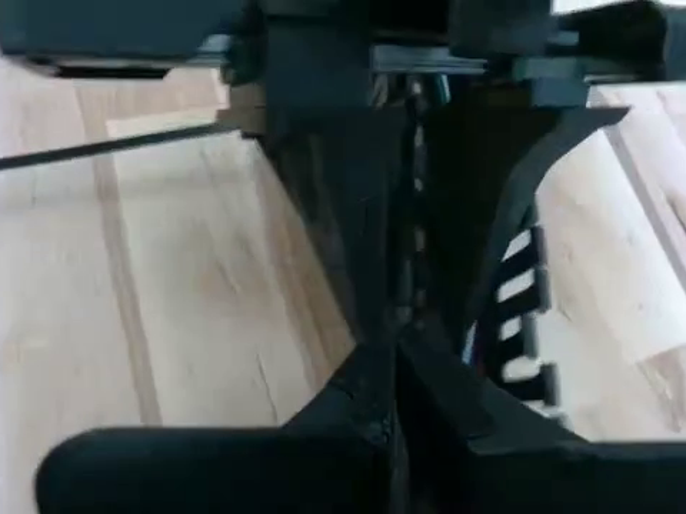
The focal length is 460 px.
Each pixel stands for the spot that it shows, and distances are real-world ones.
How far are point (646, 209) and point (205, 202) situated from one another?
0.660ft

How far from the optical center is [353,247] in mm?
121

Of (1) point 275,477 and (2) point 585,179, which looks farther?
(2) point 585,179

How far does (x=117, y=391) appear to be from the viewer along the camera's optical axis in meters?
0.151

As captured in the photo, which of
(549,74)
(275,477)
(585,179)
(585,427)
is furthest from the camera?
(585,179)

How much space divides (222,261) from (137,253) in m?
0.030

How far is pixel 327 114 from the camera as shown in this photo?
3.83 inches

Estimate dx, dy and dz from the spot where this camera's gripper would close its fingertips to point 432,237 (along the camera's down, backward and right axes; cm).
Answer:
(-2.5, -4.3, 1.7)

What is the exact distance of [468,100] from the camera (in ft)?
0.457

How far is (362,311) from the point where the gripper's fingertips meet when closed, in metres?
0.023

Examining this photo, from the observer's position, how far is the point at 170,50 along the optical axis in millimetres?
78

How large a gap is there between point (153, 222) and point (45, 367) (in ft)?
0.195

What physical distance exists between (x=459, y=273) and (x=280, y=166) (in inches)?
2.53

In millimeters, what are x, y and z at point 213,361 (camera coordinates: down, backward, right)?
(36, -159, -44)

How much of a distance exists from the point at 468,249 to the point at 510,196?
0.067 ft

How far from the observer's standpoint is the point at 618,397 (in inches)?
7.20

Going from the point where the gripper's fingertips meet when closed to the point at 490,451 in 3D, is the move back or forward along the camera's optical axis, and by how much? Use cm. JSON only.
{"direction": "back", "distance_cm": 5.6}

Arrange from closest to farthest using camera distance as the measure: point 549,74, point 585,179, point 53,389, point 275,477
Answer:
point 275,477 → point 549,74 → point 53,389 → point 585,179

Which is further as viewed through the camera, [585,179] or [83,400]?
[585,179]

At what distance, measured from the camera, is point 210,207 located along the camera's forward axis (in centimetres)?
17.7

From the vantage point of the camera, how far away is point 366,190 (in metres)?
0.113

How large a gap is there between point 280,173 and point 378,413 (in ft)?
0.272

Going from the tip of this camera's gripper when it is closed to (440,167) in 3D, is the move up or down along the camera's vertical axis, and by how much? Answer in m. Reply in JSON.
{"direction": "up", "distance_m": 0.048}

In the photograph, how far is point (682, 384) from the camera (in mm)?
190

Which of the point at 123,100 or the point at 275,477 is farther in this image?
the point at 123,100

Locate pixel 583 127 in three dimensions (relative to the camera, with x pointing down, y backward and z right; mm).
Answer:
(-36, -127, 67)

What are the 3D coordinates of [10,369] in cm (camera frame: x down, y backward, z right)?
(3.6, -14.7, -10.6)
